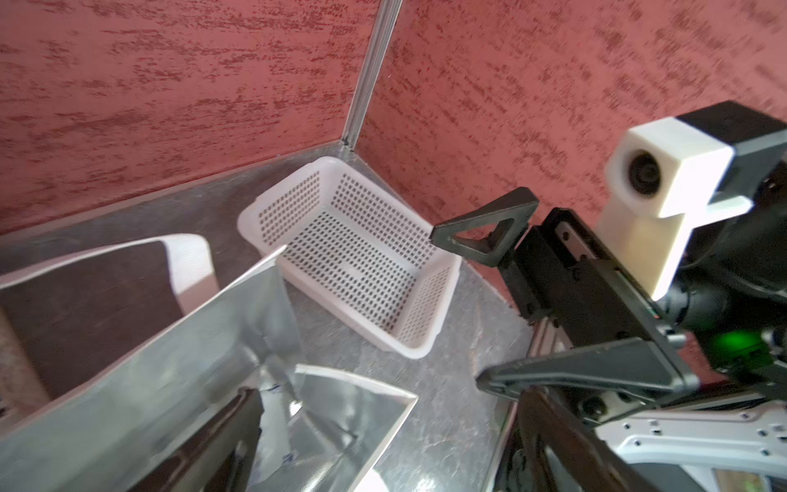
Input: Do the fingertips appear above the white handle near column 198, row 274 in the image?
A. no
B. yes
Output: A.
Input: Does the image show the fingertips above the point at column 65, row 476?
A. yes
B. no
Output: A.
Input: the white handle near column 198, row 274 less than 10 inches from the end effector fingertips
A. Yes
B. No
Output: A.
